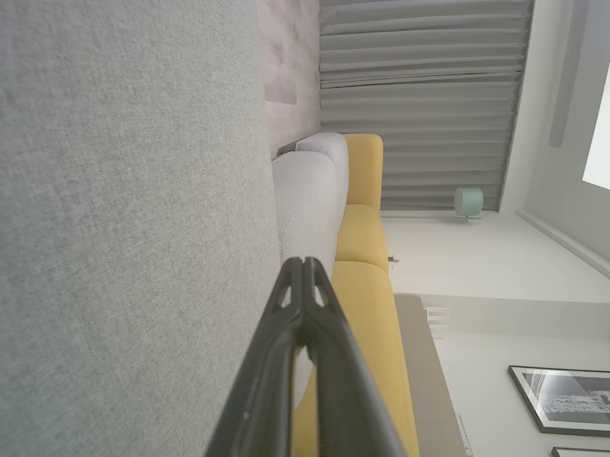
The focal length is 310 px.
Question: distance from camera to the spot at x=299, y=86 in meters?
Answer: 2.32 m

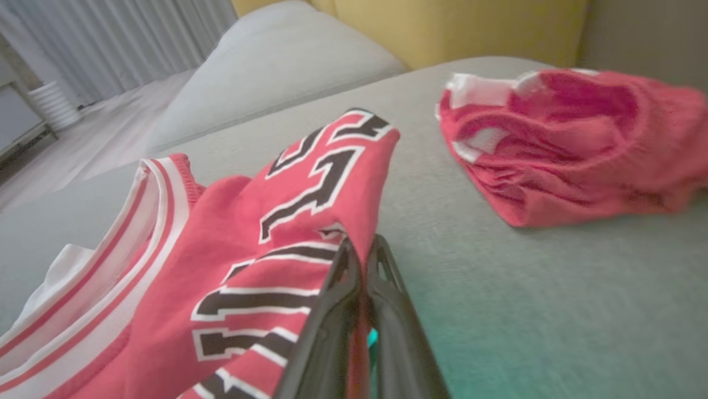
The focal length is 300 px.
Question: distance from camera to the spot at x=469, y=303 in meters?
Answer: 0.14 m

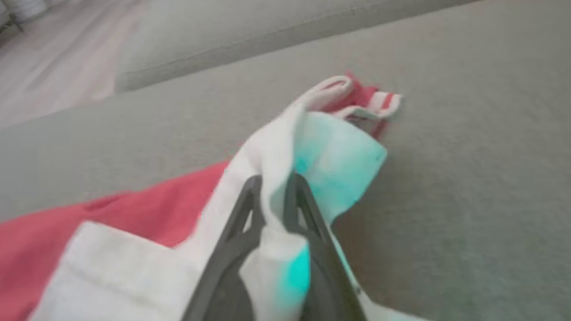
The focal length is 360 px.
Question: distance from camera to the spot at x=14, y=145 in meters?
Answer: 0.32 m

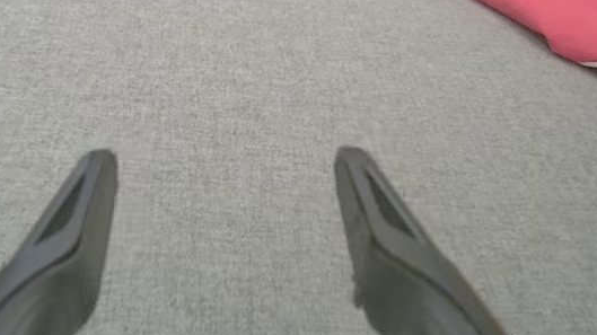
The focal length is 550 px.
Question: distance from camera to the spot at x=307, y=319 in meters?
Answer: 0.16 m

